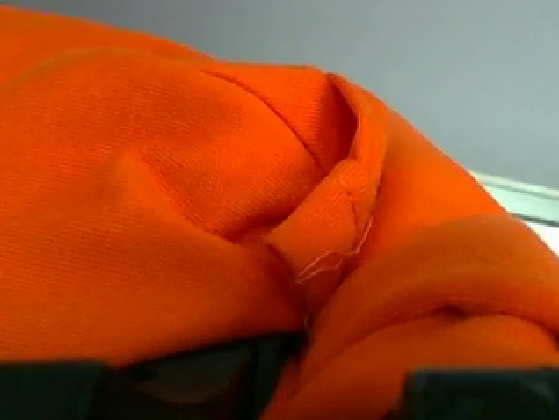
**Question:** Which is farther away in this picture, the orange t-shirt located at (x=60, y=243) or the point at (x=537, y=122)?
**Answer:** The point at (x=537, y=122)

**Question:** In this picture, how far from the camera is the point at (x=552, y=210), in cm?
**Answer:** 56.0 cm

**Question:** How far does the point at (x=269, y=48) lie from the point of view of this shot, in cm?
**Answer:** 42.1 cm

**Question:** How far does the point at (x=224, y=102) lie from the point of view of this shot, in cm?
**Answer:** 11.1 cm

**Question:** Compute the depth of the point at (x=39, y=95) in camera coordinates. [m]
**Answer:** 0.109 m

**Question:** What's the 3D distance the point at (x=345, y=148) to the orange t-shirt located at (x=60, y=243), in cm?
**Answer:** 4.9 cm

